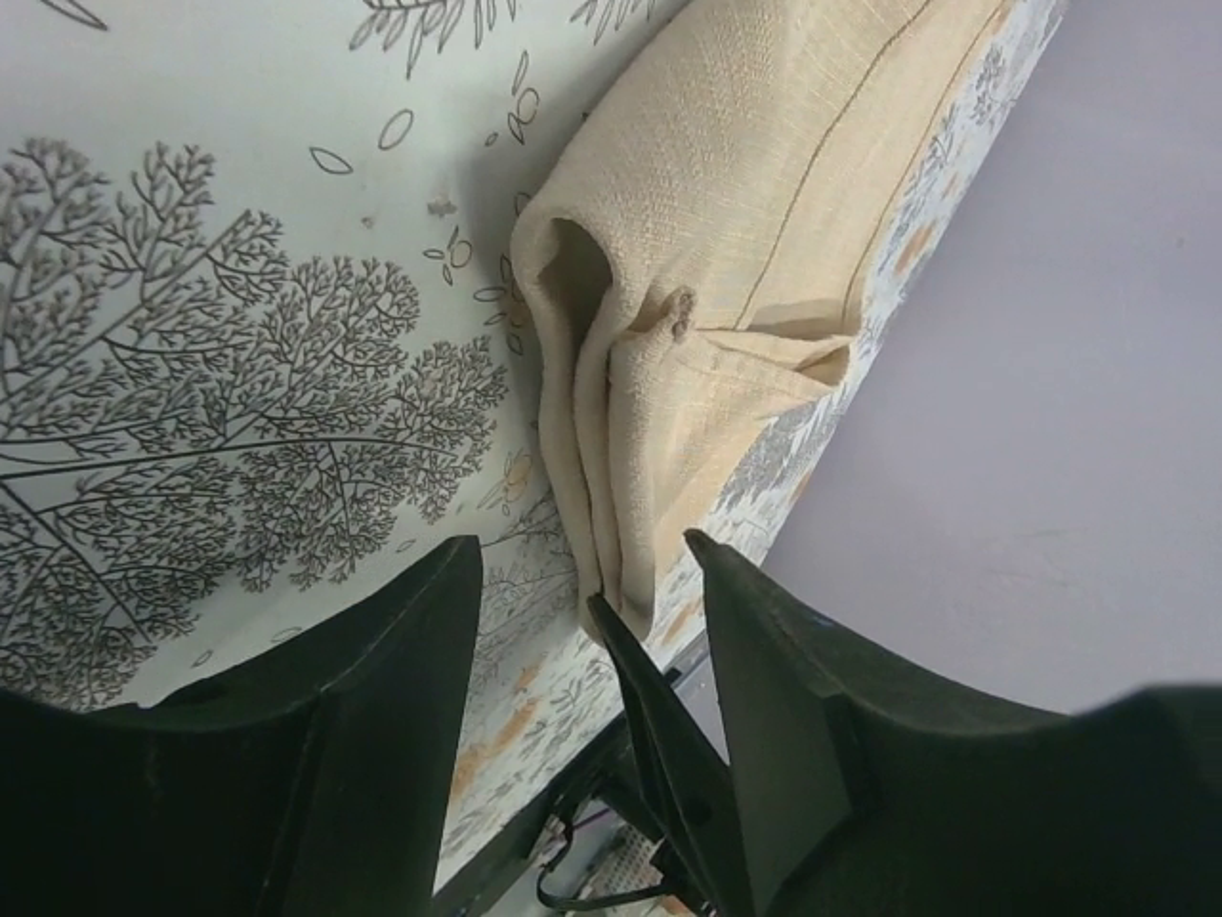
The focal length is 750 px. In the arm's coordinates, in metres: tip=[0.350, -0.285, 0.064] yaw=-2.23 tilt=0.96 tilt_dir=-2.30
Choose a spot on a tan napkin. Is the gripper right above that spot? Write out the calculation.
Tan napkin: at (697, 234)
Spot straight below the gripper: (427, 455)
Gap right in the picture ≈ 0.054 m
Gap up in the picture ≈ 0.038 m
Picture right, in the arm's axes = (cos(yaw), sin(yaw)) = (cos(-2.23), sin(-2.23)) = (-0.612, -0.790)
Picture up, in the arm's axes = (-sin(yaw), cos(yaw)) = (0.790, -0.612)
Move = gap right × picture right + gap up × picture up = 0.054 × (-0.612, -0.790) + 0.038 × (0.790, -0.612) = (-0.003, -0.066) m
Target = tip + move = (0.350, -0.285) + (-0.003, -0.066) = (0.347, -0.351) m
Length of the move = √((-0.003)² + (-0.066)²) = 0.066 m
Lined up (within 0.02 m)? 0.066 ≥ 0.02, so no
